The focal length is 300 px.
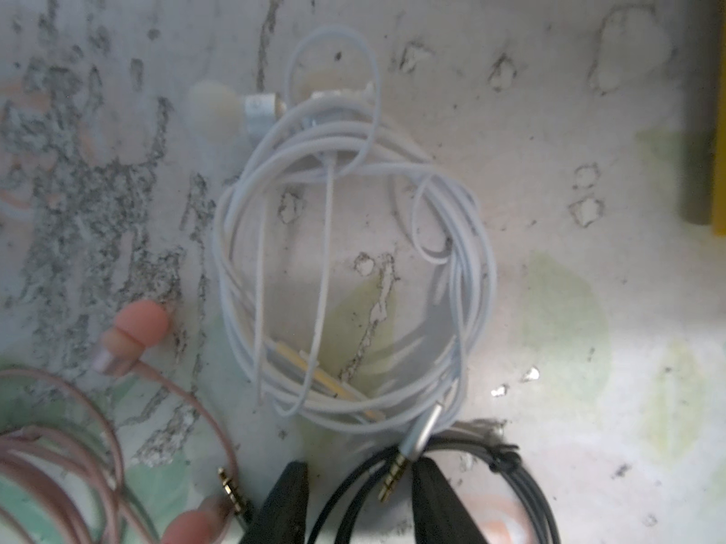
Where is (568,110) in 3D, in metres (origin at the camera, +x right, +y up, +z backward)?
(0.053, 0.039, -0.082)

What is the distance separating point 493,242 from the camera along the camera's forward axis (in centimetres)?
8.5

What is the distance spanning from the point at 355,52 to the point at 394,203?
1.45 inches

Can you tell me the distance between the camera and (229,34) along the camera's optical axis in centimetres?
8.1

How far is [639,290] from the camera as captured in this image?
0.086m

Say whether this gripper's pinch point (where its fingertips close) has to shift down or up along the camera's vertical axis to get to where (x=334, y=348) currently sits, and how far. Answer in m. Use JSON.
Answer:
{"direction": "up", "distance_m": 0.035}

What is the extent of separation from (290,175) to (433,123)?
40 mm

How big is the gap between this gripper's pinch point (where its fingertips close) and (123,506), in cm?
7.7

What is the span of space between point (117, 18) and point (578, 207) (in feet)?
0.422

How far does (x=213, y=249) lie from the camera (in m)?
0.086

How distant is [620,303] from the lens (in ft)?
0.285

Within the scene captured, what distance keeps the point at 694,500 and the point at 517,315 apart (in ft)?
0.271

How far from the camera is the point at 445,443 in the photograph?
8.9 centimetres

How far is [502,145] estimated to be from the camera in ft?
0.273

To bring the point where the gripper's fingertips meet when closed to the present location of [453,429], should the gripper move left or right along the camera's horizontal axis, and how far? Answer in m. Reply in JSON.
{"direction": "right", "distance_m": 0.029}

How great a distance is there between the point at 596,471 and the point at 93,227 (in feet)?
0.540

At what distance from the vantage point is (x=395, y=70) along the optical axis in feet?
0.268

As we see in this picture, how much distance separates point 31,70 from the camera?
0.082m

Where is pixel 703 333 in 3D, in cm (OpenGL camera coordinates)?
(9.8, -1.7, -8.8)

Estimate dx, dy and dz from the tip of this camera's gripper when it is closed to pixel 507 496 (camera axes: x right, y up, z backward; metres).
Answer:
(0.047, -0.010, -0.001)

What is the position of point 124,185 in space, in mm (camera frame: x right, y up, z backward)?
(-66, 22, -85)

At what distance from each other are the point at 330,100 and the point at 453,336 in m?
0.067
